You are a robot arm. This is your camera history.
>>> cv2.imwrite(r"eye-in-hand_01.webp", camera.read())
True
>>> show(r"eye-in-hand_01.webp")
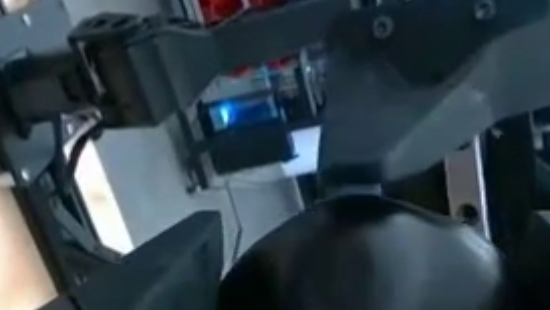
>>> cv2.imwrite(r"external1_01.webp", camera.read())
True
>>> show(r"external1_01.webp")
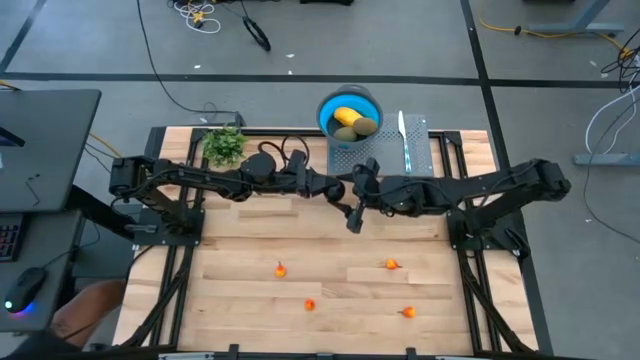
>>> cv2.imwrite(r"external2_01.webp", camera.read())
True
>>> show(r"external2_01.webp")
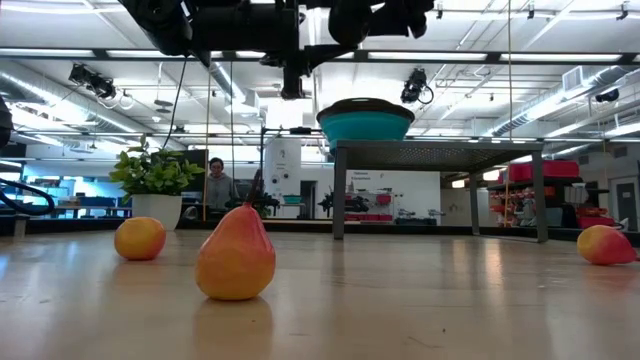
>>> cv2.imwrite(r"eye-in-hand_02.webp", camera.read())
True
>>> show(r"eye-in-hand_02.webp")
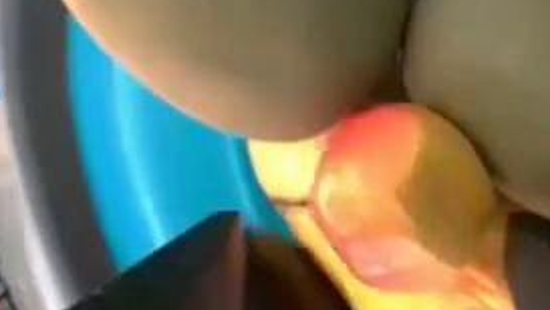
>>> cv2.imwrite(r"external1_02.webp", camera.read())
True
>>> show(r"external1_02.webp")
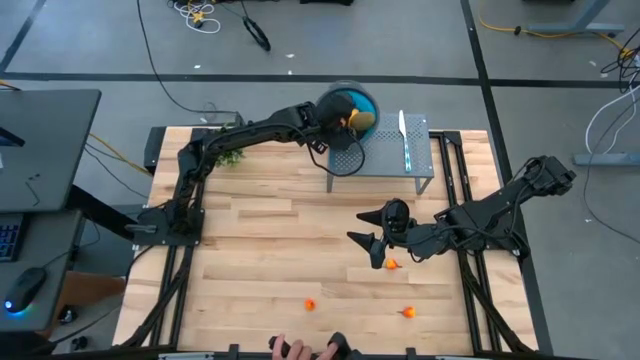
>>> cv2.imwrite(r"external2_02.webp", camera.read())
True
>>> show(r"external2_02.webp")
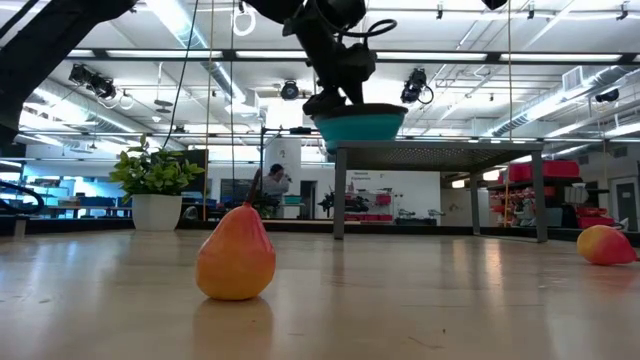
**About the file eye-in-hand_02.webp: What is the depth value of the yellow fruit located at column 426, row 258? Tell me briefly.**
4.1 in.

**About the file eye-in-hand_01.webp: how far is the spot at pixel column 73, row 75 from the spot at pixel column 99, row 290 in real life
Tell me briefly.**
Approximately 18.3 in.

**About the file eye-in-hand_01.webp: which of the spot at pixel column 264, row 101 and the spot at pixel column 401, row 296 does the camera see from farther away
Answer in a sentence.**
The spot at pixel column 264, row 101 is deeper.

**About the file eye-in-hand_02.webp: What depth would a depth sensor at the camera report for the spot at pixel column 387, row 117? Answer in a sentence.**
The spot at pixel column 387, row 117 sits about 4.3 in away.

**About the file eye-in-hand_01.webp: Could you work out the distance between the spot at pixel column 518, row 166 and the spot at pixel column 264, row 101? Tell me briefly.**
Around 157.8 in, point to point.

